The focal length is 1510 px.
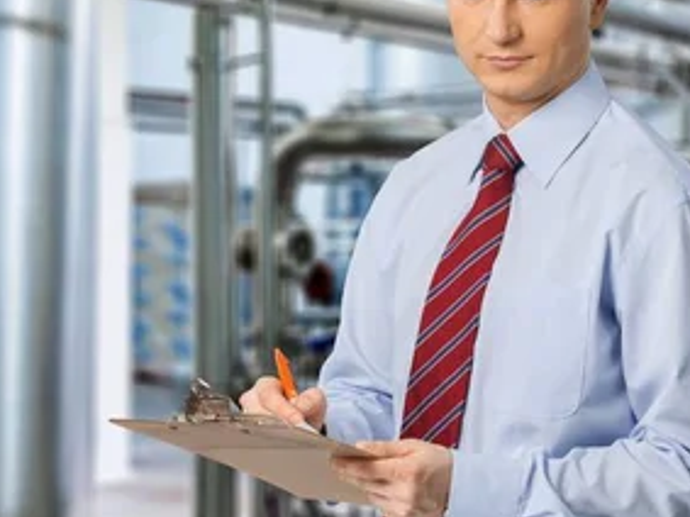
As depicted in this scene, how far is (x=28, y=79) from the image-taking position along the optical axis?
201 centimetres

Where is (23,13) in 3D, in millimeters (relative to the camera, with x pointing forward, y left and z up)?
(2014, 434, 331)

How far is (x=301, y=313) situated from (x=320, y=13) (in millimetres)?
619

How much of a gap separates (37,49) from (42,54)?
0.01 meters

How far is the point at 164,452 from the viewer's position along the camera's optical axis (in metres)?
6.72

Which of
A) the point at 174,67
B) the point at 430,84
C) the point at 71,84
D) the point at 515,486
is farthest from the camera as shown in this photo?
the point at 174,67

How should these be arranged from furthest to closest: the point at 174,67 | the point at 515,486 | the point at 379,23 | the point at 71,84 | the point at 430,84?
1. the point at 174,67
2. the point at 430,84
3. the point at 379,23
4. the point at 71,84
5. the point at 515,486

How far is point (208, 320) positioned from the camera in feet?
6.98

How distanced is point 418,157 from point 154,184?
781cm

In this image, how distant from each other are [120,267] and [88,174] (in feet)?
11.5

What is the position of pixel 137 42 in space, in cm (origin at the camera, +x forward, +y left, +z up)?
(806, 111, 116)

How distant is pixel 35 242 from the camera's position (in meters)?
2.03

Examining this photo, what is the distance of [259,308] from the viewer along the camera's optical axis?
7.35 feet

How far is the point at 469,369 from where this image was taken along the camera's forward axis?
73 cm

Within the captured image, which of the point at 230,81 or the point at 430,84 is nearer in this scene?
the point at 230,81

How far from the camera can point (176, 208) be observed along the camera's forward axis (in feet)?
28.5

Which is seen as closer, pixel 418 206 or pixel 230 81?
pixel 418 206

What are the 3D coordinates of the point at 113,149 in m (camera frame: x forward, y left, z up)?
(5.65, 0.87, 0.41)

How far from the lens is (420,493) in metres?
0.66

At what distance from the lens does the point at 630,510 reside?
0.67 metres

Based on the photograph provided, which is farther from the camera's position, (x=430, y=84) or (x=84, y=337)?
(x=430, y=84)

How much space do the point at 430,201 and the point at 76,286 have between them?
143 cm

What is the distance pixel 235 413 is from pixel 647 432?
0.18 metres
